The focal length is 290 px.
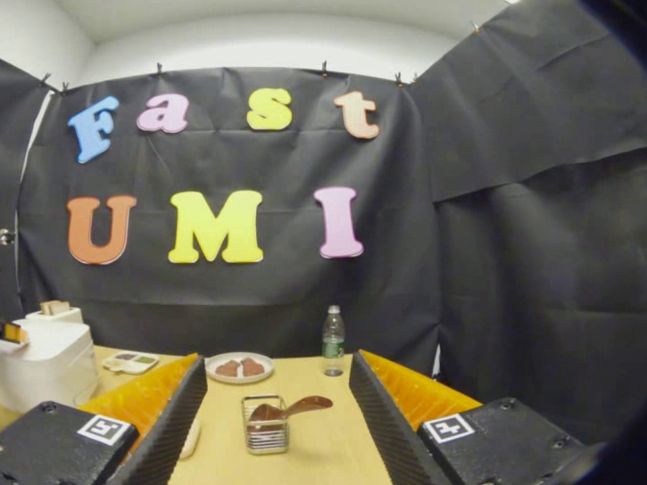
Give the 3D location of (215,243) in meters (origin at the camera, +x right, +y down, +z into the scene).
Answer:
(-0.396, 0.005, 1.008)

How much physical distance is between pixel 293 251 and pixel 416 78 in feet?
3.900

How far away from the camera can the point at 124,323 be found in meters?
0.850

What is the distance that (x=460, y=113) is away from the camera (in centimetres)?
97.2

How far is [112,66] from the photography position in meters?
0.943

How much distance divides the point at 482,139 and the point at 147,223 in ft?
4.358

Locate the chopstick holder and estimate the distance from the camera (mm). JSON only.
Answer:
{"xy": [266, 425], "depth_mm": 383}

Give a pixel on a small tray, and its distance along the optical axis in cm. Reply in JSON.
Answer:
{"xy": [130, 361], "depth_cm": 67.2}

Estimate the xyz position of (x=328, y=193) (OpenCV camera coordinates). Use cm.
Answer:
(2.5, -21.6, 112.0)

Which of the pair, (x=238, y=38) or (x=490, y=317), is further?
(x=238, y=38)

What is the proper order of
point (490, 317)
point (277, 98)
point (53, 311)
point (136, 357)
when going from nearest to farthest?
point (53, 311), point (136, 357), point (490, 317), point (277, 98)

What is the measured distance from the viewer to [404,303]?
114.8 cm

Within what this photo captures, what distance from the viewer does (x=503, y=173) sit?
825 millimetres

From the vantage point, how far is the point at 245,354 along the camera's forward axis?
33.43 inches

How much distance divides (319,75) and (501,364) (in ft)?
5.254

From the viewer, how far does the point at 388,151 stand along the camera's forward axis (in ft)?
3.858

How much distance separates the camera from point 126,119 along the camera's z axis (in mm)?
929

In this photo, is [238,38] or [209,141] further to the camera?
[238,38]

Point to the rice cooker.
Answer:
(39, 361)

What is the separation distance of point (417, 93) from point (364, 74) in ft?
0.973
